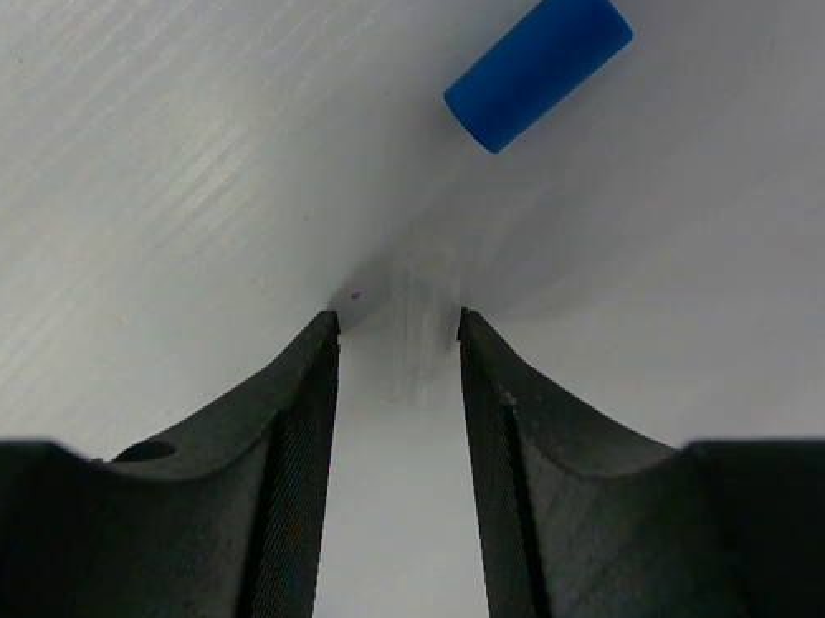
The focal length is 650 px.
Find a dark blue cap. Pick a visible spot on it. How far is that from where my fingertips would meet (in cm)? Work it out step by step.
Where the fingertips would meet: at (395, 326), depth ≈ 14.9 cm
Dark blue cap: at (574, 32), depth ≈ 10.6 cm
Forward = object depth − fingertip depth = 10.6 − 14.9 = -4.3 cm
Right of the fingertips ≈ 3.0 cm
Down from the fingertips ≈ -5.4 cm
Distance = √(forward² + right² + down²) = √((-4.3)² + 3.0² + (-5.4)²) = 7.5 cm
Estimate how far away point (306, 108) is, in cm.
12.2
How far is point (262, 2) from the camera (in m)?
0.111
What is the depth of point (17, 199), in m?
0.128
